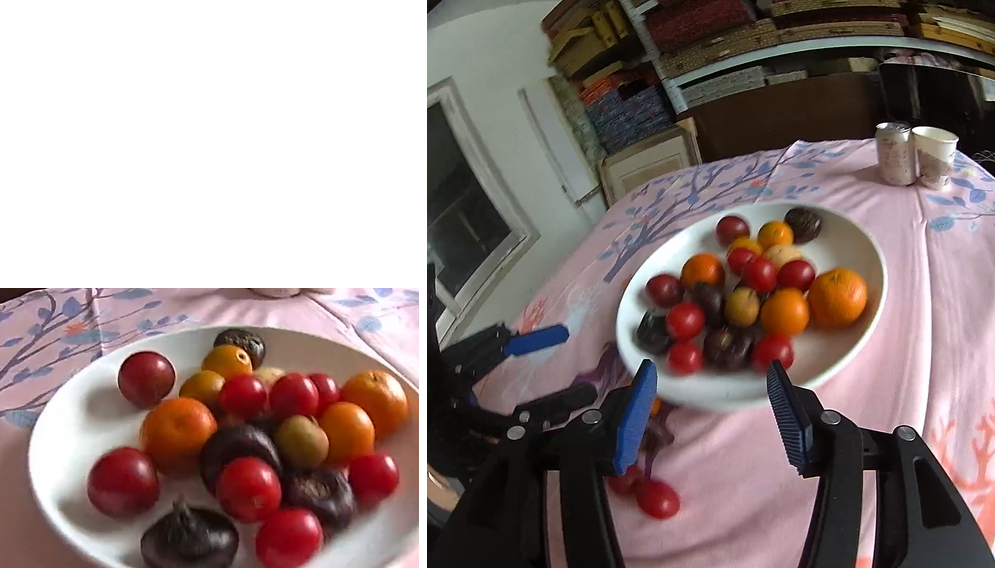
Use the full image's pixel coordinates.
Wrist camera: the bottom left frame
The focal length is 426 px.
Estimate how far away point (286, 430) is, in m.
0.23
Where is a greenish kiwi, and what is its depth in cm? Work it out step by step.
Pixel: (301, 439)
Edge pixels: (282, 423), (322, 463)
Size in the image = sqrt((322 - 282)**2 + (463 - 423)**2) = 57 px
Physical size ~ 3.1 cm
Depth = focal length * physical size / size in the image = 426 * 3.1 / 57 = 23.2 cm
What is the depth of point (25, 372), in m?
0.37
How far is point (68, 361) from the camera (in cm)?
38.5
